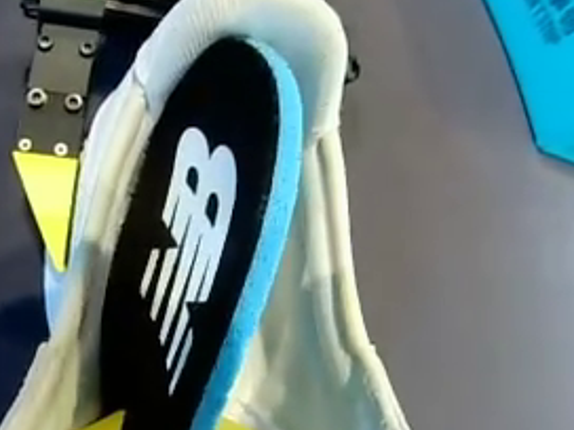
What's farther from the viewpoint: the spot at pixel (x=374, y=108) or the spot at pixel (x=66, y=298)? spot at pixel (x=374, y=108)
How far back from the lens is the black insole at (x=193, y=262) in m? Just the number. 0.086
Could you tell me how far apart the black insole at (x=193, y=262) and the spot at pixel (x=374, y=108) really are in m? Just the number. 0.202
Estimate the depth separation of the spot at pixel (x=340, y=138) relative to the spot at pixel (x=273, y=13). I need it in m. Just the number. 0.152
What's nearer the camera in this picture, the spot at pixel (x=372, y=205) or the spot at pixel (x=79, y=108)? spot at pixel (x=79, y=108)
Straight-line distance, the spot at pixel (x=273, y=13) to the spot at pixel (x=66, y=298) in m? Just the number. 0.082
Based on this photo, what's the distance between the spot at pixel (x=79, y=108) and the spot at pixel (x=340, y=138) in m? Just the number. 0.151
